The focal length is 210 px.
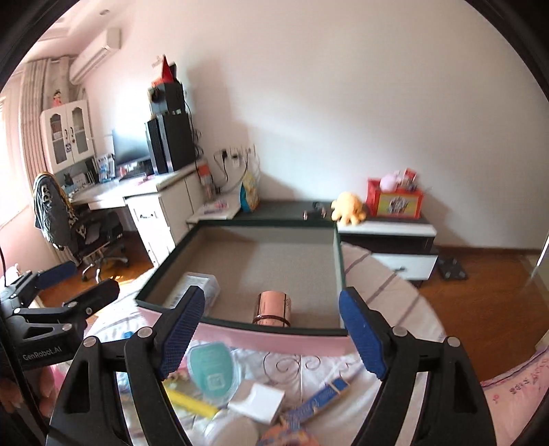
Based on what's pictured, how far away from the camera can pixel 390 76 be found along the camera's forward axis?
825 millimetres

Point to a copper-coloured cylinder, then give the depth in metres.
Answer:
(270, 307), 0.234 metres

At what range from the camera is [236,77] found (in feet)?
3.394

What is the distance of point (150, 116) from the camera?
973mm

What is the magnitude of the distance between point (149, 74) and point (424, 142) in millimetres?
2014

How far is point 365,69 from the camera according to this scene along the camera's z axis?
33.48 inches

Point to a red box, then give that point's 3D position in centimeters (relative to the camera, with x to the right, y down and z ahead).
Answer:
(394,202), at (69.3, -17.9, 102.4)

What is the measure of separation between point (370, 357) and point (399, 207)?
3.927 ft

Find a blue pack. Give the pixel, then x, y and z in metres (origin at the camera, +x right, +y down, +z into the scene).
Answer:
[319, 401], at (0.047, 0.161, 0.153)

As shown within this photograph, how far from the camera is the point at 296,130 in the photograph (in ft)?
3.768

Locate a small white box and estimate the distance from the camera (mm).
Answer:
(257, 401), 157 mm

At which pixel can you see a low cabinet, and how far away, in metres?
(387, 230), 0.958 metres

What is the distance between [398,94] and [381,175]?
54.7 cm

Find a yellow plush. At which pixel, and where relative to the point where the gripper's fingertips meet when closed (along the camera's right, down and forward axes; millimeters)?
(348,208), offset (399, -175, 901)

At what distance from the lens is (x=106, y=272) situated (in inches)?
58.64

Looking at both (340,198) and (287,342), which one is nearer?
(287,342)

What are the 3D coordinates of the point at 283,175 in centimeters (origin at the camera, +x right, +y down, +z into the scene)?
(8.6, -38.1, 130.9)

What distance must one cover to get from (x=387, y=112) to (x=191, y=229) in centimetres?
123.7

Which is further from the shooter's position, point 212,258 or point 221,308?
point 212,258

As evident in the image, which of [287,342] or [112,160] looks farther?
[112,160]

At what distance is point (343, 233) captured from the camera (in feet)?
3.353

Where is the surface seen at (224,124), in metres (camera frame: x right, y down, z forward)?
(-0.292, -0.710, 1.210)

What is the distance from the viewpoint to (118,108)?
4.123ft
